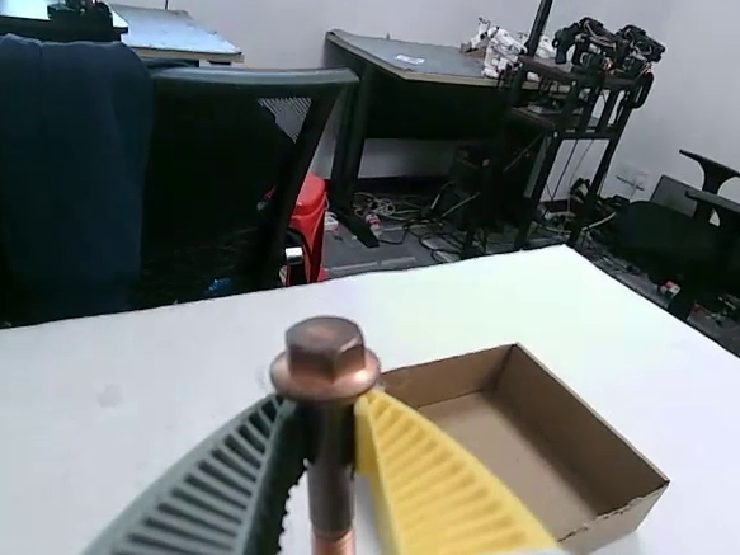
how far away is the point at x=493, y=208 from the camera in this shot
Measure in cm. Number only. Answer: 260.6
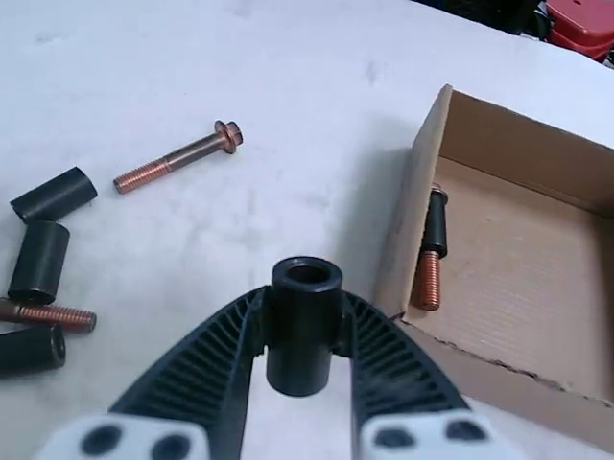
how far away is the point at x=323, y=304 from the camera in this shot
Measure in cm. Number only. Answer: 12.1
